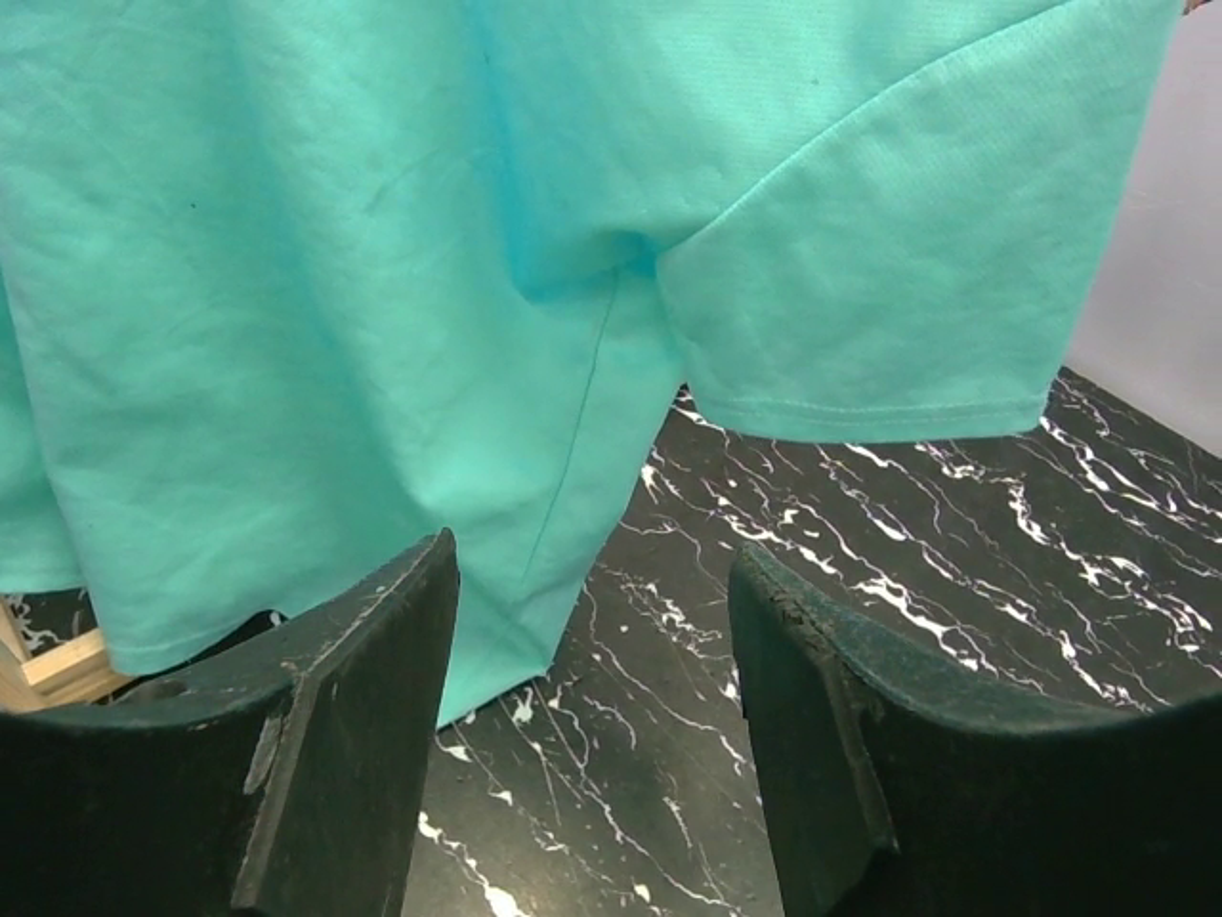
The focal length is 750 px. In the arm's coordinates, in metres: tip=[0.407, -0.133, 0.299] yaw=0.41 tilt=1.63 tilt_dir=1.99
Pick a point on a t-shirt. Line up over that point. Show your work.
T-shirt: pixel (371, 276)
Going straight down, the gripper lands at: (487, 908)
Offset right in the image ≈ -0.074 m
Offset up in the image ≈ 0.148 m
Image right, in the arm's axes = (cos(yaw), sin(yaw)) = (cos(0.41), sin(0.41)) = (0.917, 0.399)
Image up, in the arm's axes = (-sin(yaw), cos(yaw)) = (-0.399, 0.917)
Move = offset right × image right + offset up × image up = -0.074 × (0.917, 0.399) + 0.148 × (-0.399, 0.917) = (-0.127, 0.106) m
Goal = tip + move = (0.407, -0.133) + (-0.127, 0.106) = (0.280, -0.027) m
Distance to move = √((-0.127)² + 0.106²) = 0.165 m
Lined up before the move (within 0.02 m)? 0.165 ≥ 0.02, so no
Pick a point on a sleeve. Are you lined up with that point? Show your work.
Sleeve: pixel (888, 291)
Going straight down, the gripper lands at: (487, 908)
Offset right in the image ≈ 0.086 m
Offset up in the image ≈ 0.099 m
Image right, in the arm's axes = (cos(yaw), sin(yaw)) = (cos(0.41), sin(0.41)) = (0.917, 0.399)
Image up, in the arm's axes = (-sin(yaw), cos(yaw)) = (-0.399, 0.917)
Move = offset right × image right + offset up × image up = 0.086 × (0.917, 0.399) + 0.099 × (-0.399, 0.917) = (0.039, 0.125) m
Goal = tip + move = (0.407, -0.133) + (0.039, 0.125) = (0.446, -0.008) m
Distance to move = √(0.039² + 0.125²) = 0.131 m
Lined up (within 0.02 m)? 0.131 ≥ 0.02, so no
